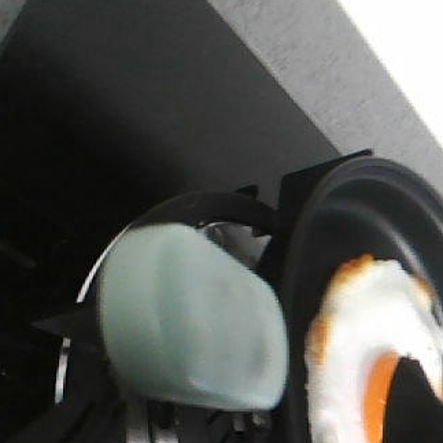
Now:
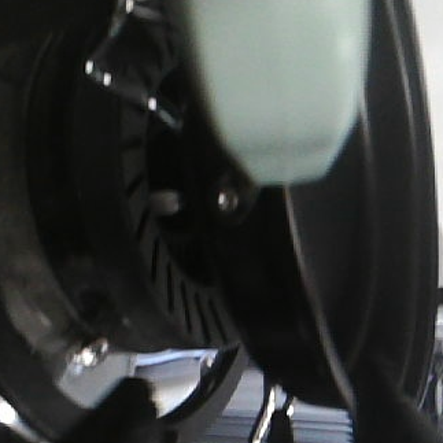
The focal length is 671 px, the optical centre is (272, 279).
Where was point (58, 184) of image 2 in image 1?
[166, 414]
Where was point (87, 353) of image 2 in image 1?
out of view
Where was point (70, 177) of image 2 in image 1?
[175, 409]
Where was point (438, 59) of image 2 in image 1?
out of view
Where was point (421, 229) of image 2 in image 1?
out of view
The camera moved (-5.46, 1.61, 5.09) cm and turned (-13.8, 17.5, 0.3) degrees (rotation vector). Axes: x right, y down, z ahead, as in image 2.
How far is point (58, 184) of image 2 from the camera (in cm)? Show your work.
Same point in image 1: (166, 414)
Lens distortion: small
With the camera's turn undone = (166, 414) rotated by (13.8, -17.5, -0.3) degrees = (-58, 256)
Parallax in x = -58 − 58 = -116 px
Pixels from centre = -58 − 272 = -330 px
Depth = (focal length × move right − pixels from centre × move ahead) / parallax = (671 × (-5.46) − (-330) × 5.09) / (-116) = (-3663.66 − (-1679.7)) / (-116) = -1983.96 / (-116) = 17.1 cm
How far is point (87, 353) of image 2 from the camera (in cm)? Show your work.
Same point in image 1: out of view, so can't triangulate
Depth by eye ≈ 18.5 cm
